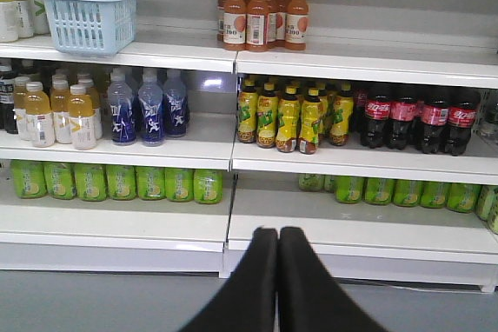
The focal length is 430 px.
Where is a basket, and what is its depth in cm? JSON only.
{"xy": [70, 0], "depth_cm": 99.9}
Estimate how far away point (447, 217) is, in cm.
148.6
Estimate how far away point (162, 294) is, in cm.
134.7
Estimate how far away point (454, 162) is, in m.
1.307
